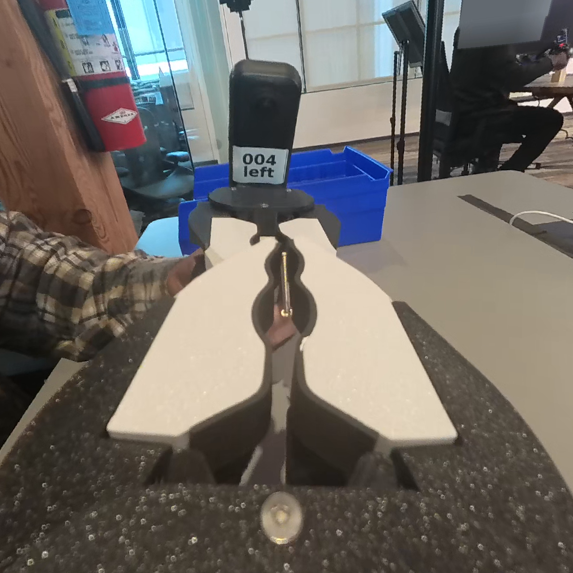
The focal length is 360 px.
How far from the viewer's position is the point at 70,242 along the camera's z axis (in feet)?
1.319

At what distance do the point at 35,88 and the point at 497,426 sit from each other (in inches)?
31.47

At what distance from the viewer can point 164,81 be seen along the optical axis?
4.048 metres

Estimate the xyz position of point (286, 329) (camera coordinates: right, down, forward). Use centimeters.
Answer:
(0.0, 3.3, 28.4)

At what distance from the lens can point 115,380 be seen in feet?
0.241

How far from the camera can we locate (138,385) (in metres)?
0.073

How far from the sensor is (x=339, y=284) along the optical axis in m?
0.102

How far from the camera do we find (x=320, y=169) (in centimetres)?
64.8

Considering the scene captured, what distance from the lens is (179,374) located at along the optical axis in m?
0.075

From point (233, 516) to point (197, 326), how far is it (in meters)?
0.044

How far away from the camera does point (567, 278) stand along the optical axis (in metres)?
0.392

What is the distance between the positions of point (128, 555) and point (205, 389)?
0.029 meters

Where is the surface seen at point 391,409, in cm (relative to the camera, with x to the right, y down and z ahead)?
(2.0, 2.3, 6.9)

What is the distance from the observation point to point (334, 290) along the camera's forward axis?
99mm

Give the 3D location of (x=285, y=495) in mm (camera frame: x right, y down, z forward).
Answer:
(0, 30, 53)
